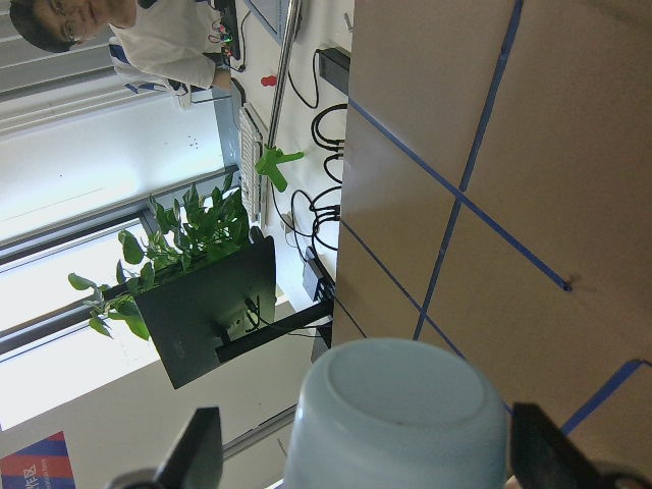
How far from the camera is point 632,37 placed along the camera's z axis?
0.329m

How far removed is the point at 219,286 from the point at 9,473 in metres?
2.004

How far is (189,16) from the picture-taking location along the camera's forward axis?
4.609 ft

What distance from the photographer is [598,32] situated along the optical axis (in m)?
0.347

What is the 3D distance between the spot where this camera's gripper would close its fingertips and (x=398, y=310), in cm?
64.5

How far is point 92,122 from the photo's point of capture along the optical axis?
11.178 feet

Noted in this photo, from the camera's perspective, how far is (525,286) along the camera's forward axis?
514 mm

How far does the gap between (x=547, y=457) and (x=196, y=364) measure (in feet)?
3.971

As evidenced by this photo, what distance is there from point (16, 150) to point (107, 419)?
6.689ft

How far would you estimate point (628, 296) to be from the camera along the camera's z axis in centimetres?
40.9

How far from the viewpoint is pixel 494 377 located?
0.629 meters

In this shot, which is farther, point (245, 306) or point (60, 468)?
point (60, 468)

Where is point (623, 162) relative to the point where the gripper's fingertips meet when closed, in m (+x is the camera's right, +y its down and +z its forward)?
(0.218, -0.121, 0.207)

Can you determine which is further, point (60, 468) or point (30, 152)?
point (30, 152)

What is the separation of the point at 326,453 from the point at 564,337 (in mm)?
449

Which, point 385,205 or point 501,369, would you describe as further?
point 385,205

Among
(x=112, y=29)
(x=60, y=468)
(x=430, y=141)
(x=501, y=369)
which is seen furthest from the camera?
(x=60, y=468)

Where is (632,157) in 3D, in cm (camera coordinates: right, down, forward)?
(23.2, -6.7, 36.0)

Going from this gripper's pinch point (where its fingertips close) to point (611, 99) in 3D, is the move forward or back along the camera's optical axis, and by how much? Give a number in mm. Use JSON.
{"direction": "forward", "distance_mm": 197}

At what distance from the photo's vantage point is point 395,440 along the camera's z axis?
0.373 ft

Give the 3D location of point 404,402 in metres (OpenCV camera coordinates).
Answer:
(0.019, 0.040, 0.120)

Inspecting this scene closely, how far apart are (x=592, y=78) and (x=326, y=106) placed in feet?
1.921

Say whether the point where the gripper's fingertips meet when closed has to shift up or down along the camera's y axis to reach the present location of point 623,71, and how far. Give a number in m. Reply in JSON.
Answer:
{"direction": "up", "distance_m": 0.183}

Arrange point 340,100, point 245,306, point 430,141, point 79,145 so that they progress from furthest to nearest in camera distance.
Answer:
point 79,145
point 245,306
point 340,100
point 430,141

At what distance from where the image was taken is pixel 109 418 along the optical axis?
7.933ft

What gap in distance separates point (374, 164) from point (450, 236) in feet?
0.544

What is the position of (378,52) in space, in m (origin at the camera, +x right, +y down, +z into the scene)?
(0.062, -0.236, 0.583)
